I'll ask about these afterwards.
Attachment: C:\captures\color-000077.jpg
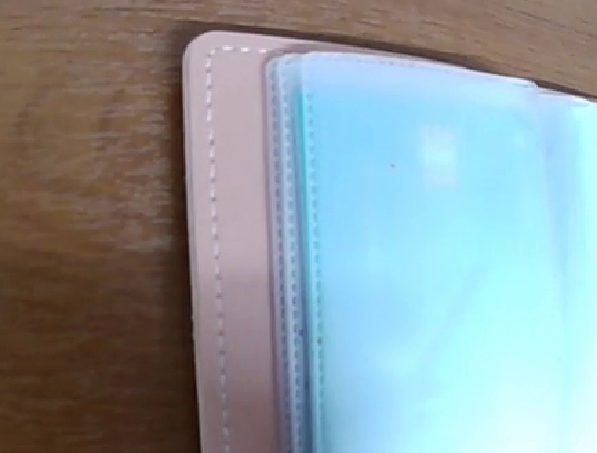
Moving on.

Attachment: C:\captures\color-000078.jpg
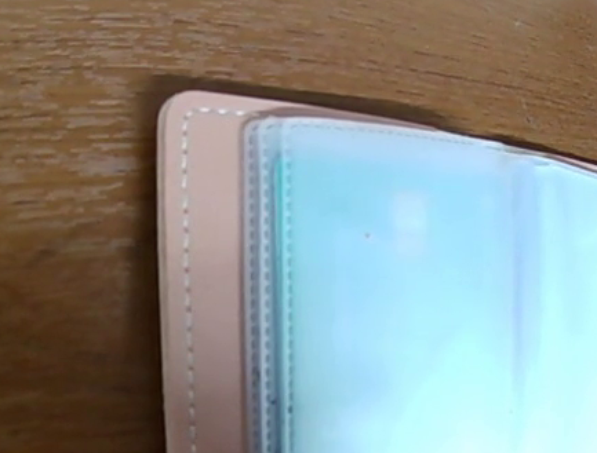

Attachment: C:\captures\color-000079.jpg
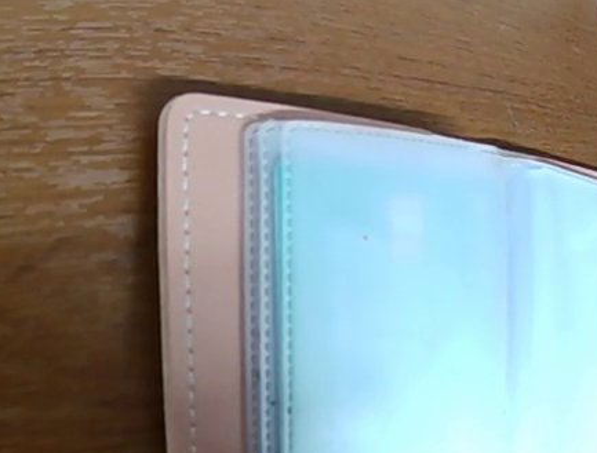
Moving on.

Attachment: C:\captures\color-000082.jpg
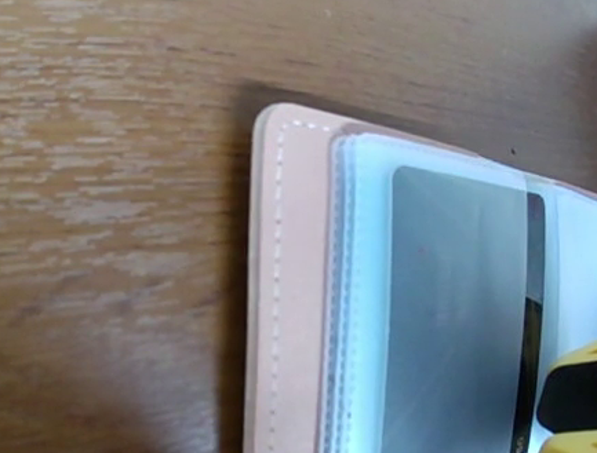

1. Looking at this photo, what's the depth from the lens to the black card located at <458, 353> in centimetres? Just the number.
10.8
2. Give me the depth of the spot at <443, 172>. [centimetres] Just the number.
10.8
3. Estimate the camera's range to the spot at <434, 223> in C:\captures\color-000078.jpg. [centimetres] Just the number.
10.4
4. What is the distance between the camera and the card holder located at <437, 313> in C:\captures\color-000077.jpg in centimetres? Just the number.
10.1
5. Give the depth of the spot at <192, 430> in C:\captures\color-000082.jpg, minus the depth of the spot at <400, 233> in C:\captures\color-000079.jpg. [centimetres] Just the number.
-2.0
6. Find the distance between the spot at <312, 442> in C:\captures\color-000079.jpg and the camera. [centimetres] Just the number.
9.0
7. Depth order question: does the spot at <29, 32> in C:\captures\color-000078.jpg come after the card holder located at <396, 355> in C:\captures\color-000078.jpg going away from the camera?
nope
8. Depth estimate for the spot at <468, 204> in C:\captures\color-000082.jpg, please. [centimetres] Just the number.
11.2
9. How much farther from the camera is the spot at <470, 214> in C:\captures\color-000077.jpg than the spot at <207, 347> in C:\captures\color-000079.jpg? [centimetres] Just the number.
2.1
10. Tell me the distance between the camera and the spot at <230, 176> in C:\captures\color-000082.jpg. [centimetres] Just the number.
8.8
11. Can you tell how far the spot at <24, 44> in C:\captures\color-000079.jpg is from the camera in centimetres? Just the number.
7.6
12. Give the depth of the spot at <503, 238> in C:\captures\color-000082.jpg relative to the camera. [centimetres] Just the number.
11.8
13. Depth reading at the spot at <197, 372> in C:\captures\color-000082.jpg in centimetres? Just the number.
8.2
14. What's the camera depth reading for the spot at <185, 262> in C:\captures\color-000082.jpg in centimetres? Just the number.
8.2
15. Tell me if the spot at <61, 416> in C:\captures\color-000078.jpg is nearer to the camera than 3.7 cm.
nope
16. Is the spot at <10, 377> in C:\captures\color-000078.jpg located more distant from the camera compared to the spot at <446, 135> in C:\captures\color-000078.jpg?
nope
